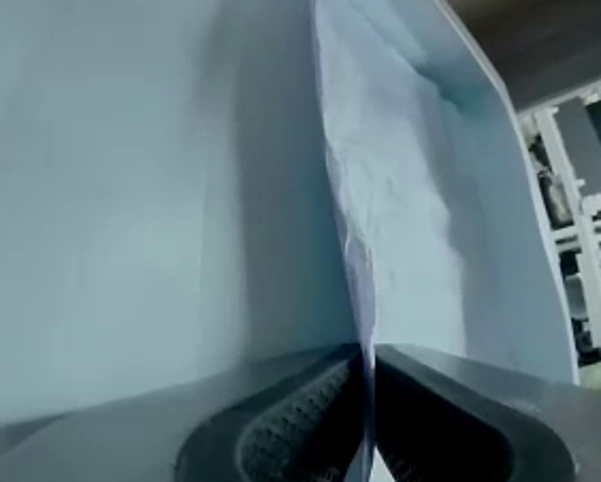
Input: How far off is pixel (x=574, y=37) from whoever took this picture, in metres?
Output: 0.20
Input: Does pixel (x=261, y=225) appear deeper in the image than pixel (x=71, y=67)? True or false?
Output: True
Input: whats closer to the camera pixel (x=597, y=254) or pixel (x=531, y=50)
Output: pixel (x=531, y=50)
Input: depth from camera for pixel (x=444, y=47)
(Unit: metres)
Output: 0.16
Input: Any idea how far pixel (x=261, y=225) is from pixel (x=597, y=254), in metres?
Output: 2.26
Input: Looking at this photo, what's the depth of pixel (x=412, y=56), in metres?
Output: 0.17
